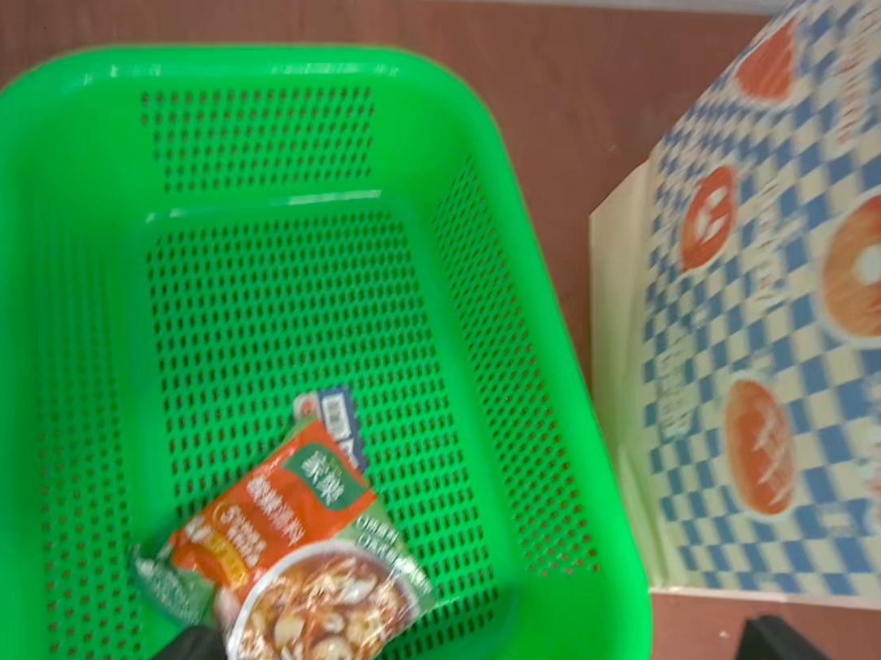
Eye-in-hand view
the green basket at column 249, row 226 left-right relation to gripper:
left
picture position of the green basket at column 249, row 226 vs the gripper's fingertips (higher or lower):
higher
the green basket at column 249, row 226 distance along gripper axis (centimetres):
29
